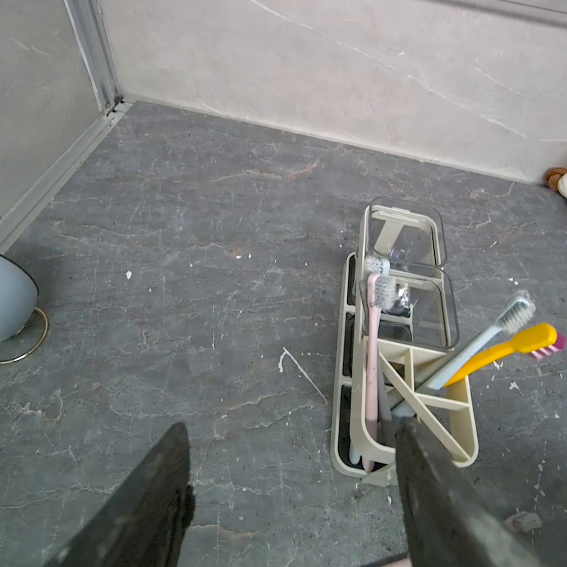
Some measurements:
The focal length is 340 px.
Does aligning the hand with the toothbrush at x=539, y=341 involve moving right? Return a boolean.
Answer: true
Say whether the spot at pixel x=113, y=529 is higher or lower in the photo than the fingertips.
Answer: The spot at pixel x=113, y=529 is lower in the photo.
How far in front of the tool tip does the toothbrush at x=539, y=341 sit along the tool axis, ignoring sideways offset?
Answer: 0.091 meters from the fingertips.
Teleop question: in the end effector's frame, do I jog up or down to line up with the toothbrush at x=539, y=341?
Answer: Move the gripper down.
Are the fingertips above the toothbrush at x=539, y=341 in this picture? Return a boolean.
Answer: False.
